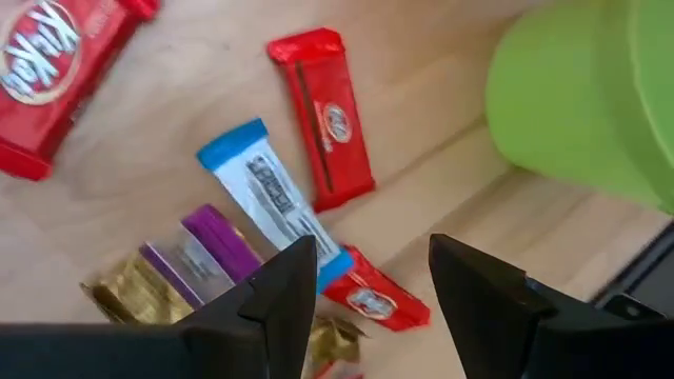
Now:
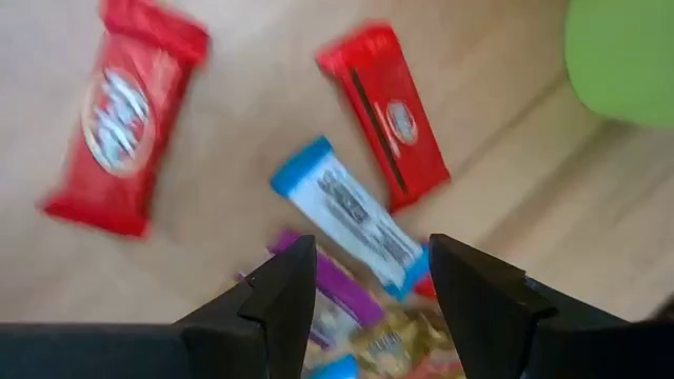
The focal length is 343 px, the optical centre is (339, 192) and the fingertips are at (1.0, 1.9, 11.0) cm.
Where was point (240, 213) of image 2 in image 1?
[159, 180]
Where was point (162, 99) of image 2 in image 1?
[98, 42]
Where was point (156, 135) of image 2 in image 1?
[82, 76]
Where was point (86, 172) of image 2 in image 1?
out of view
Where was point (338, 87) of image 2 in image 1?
[282, 79]
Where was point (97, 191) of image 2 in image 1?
out of view
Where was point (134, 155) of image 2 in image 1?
[51, 89]
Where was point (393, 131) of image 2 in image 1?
[328, 131]
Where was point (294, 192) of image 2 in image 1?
[221, 168]
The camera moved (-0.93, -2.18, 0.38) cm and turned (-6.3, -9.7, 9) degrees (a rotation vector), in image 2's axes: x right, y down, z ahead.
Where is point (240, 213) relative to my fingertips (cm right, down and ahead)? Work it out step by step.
Match in image 1: (159, 180)
Lens distortion: small
With the camera's turn undone = (159, 180) rotated by (6.3, 9.7, -9) degrees = (224, 166)
Parallax in y = 166 - 213 = -47 px
Pixels from centre = 166 - 192 = -26 px
Depth = (focal length * move down - pixels from centre * move ahead) / parallax = (343 * (-2.18) - (-26) * 0.38) / (-47) = (-747.74 - (-9.88)) / (-47) = -737.86 / (-47) = 15.7 cm
Right of the camera = (x - centre x) * depth / focal length = (240 - 339) * 15.7 / 343 = -4.5 cm
Down from the camera = (y - centre y) * depth / focal length = (213 - 192) * 15.7 / 343 = 1.0 cm
From the fingertips = (right, down, depth) - fingertips = (-4.5, 1.0, 15.7) - (1.0, 1.9, 11.0) = (-5.5, -0.9, 4.7) cm
If I closed now, would that point be between the fingertips? no
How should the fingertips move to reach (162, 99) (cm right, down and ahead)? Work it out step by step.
Match in image 1: (98, 42)
Lens distortion: small
With the camera's turn undone = (98, 42) rotated by (6.3, 9.7, -9) degrees = (146, 47)
Parallax in y = 47 - 99 = -52 px
Pixels from centre = 47 - 192 = -145 px
Depth = (focal length * move down - pixels from centre * move ahead) / parallax = (343 * (-2.18) - (-145) * 0.38) / (-52) = (-747.74 - (-55.1)) / (-52) = -692.64 / (-52) = 13.3 cm
Right of the camera = (x - centre x) * depth / focal length = (162 - 339) * 13.3 / 343 = -6.9 cm
Down from the camera = (y - centre y) * depth / focal length = (99 - 192) * 13.3 / 343 = -3.6 cm
From the fingertips = (right, down, depth) - fingertips = (-6.9, -3.6, 13.3) - (1.0, 1.9, 11.0) = (-7.9, -5.5, 2.3) cm
If I closed now, would that point be between the fingertips? no
